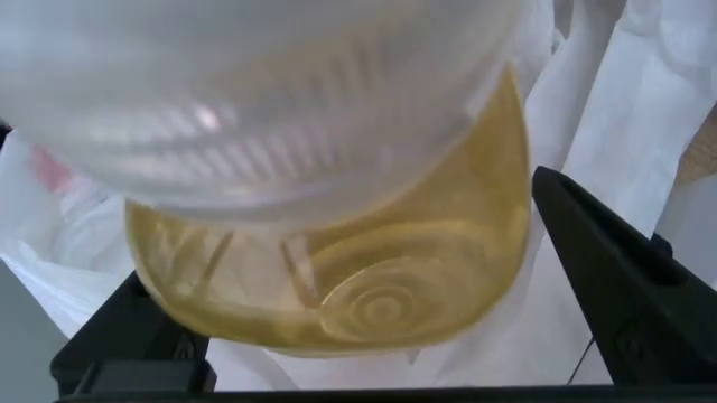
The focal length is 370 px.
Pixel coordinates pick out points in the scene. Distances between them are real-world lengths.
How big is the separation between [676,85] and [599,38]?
0.152 feet

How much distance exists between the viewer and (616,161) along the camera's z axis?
152 millimetres

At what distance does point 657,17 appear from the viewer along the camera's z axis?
0.547 ft

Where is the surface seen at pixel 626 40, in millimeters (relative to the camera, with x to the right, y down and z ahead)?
(129, -76, 175)

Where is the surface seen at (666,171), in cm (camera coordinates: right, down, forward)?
(11.7, -1.0, 13.9)

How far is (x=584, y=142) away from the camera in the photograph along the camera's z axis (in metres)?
0.166

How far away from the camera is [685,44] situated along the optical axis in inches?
6.25

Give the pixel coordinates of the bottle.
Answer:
(337, 227)

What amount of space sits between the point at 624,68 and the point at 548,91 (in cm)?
3.3

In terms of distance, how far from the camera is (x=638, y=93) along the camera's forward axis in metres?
0.163

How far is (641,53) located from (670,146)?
0.176 ft

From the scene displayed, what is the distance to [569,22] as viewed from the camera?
195 mm

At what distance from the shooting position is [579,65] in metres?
0.185

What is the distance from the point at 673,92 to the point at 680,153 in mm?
34

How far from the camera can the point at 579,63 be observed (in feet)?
0.607
